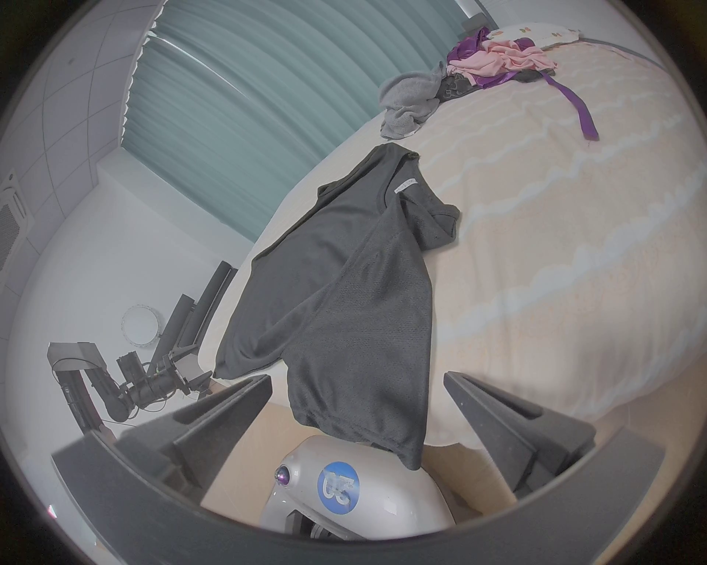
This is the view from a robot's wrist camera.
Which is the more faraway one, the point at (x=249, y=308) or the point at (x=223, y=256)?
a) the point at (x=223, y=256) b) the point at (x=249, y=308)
a)
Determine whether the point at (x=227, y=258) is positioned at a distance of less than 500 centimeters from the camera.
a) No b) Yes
b)
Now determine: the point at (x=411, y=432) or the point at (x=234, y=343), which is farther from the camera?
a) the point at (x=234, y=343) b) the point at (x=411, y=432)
a)
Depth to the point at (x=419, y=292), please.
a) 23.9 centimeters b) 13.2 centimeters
b)
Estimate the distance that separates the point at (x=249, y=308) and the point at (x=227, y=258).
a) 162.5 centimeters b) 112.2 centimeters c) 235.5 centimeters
c)
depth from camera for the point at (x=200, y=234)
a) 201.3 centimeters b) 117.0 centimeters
a)
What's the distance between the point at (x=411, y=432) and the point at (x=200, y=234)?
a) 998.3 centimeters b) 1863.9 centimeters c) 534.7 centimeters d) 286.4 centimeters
d)
